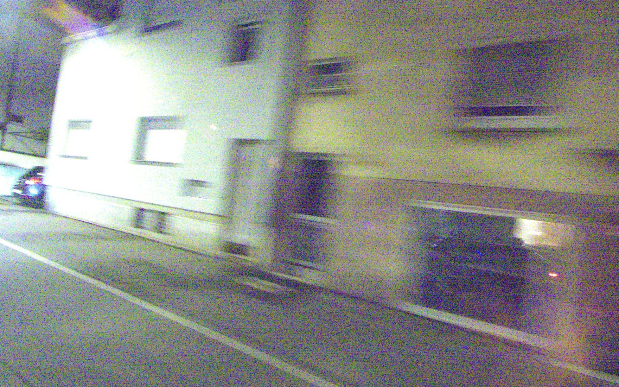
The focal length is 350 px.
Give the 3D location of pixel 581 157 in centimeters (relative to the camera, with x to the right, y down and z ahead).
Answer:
(344, -44, 446)

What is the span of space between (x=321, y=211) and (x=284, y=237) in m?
0.86

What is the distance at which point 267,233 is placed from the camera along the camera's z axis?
21.4 feet

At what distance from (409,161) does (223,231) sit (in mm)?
4008

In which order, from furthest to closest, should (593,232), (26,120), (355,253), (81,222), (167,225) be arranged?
(26,120)
(81,222)
(167,225)
(355,253)
(593,232)

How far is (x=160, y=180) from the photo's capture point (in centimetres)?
827

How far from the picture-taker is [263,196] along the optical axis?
22.0 feet

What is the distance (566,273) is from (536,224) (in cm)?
65

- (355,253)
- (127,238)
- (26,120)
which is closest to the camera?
(355,253)

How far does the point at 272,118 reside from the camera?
675 centimetres

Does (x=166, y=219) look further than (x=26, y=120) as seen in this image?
No

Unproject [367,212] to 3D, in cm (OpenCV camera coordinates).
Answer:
(94, 30, 568)

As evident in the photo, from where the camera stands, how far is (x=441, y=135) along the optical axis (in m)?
5.35

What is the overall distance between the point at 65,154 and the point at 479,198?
39.2ft

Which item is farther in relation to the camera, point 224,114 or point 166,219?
point 166,219

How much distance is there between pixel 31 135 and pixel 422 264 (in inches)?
881

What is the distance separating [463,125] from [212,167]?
490 centimetres

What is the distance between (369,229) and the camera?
5.63 metres

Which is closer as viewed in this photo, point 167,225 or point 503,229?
point 503,229

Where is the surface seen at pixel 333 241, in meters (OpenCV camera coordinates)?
(0.41, 0.79, 5.94)

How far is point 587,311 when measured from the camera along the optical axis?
13.8 ft

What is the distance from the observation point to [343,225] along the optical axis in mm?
5885

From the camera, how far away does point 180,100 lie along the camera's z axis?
8.20 meters
